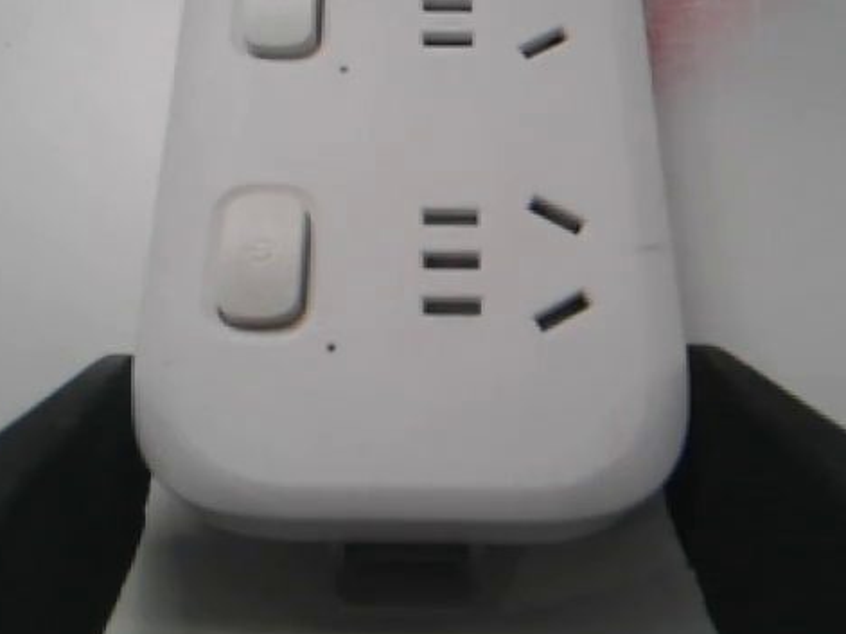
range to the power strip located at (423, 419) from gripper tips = 2.2 centimetres.
